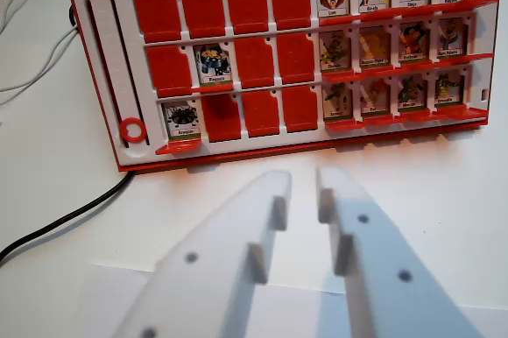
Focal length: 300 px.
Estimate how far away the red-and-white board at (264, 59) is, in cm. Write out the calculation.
True size ≈ 30.8 cm
Edge pixels: (88, 59), (493, 59)
Apparent size = 493 - 88 = 405 px
Distance from the camera = focal length * true size / apparent size = 300 * 30.8 / 405 = 22.8 cm
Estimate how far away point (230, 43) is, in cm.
22.3
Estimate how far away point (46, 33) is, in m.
0.333
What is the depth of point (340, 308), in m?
0.204
